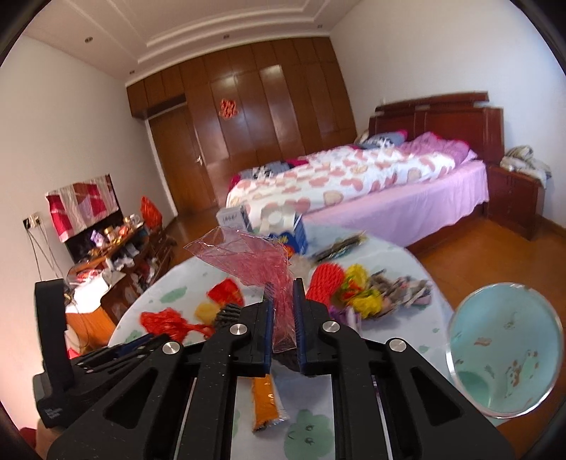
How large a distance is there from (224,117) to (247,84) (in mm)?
673

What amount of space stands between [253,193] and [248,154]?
2.331 meters

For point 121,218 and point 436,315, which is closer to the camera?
point 436,315

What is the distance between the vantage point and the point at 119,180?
223.4cm

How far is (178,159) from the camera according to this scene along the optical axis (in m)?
3.474

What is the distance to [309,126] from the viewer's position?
10.906ft

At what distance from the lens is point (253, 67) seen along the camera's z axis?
278.9 cm

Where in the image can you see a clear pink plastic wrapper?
[248, 257]

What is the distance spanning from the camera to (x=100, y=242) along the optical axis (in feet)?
4.152

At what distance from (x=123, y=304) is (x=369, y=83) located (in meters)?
3.928

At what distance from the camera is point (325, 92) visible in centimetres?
315.0

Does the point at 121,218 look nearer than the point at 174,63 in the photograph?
Yes

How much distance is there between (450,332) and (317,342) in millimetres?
240

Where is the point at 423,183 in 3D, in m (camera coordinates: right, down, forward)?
(0.866, -0.296, 1.087)

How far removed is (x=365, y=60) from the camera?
2.355 meters

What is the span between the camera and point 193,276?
0.473 meters

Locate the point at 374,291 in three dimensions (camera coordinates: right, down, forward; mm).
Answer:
(117, 73, 245)

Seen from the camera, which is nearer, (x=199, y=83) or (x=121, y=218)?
(x=121, y=218)

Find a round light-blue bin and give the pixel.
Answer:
(506, 354)

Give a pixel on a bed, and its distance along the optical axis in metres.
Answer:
(371,184), 1.097 metres
